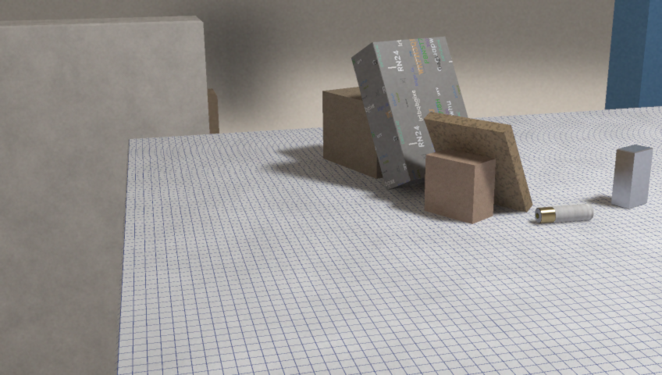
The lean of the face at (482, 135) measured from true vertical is 28°.
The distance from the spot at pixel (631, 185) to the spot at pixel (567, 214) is 7.9cm.
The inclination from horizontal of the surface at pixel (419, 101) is 63°.
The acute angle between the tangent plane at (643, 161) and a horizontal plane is 90°.
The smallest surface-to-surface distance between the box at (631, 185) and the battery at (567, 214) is 4.8cm.
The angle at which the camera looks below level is 17°.
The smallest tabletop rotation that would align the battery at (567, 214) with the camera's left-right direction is 12°.
